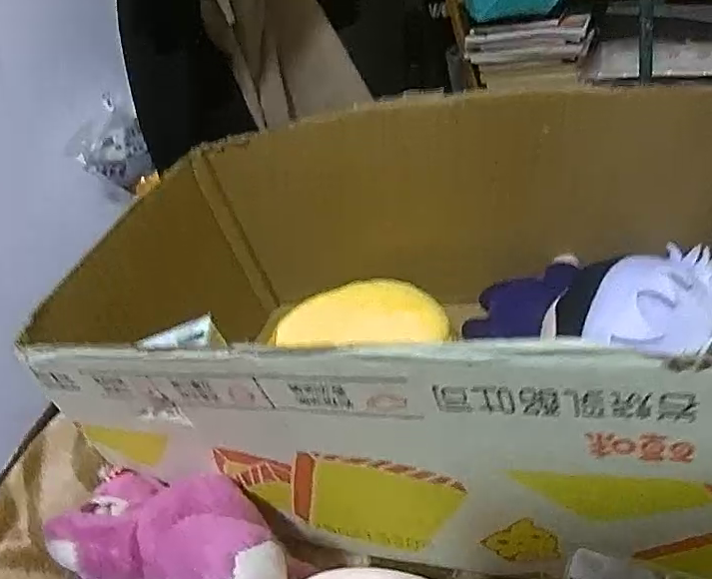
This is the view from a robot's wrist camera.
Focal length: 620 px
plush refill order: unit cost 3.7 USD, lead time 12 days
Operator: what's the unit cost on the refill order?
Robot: 3.7 USD
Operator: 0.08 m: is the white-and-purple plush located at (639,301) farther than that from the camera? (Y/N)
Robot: Y.
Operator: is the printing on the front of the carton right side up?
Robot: no, it's upside down
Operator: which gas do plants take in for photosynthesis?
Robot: carbon dioxide
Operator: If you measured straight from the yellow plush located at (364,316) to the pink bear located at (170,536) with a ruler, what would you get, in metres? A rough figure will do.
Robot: 0.12
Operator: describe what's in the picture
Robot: An open cardboard carton holds a rounded yellow item and a doll-like plush with pale hair and dark clothes, with a pink plush outside in front and a stack of books or papers behind.
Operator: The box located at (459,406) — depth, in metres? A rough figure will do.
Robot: 0.13
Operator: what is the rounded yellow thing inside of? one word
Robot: box
